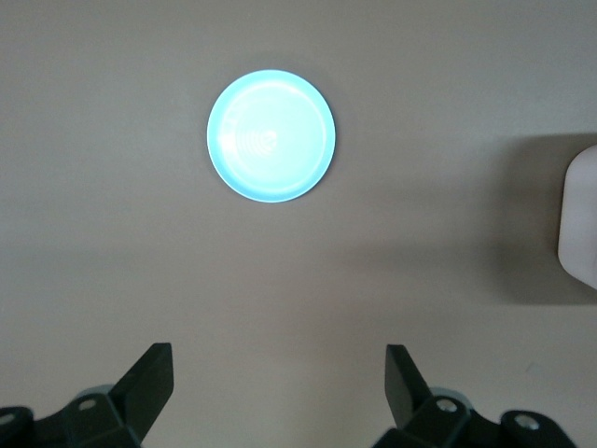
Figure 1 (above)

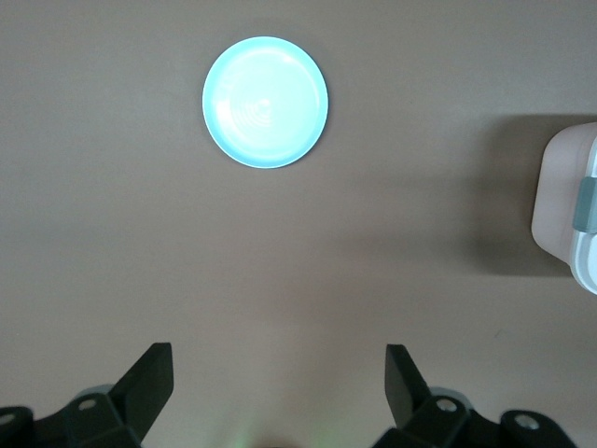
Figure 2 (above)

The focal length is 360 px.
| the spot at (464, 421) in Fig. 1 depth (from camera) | 99 mm |
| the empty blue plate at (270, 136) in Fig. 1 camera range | 532 mm |
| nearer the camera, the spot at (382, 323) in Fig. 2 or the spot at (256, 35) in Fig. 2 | The spot at (256, 35) in Fig. 2 |
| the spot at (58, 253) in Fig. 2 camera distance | 613 mm |
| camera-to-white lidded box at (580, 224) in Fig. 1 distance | 477 mm |
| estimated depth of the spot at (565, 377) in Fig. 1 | 579 mm |
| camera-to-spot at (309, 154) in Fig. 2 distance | 564 mm |
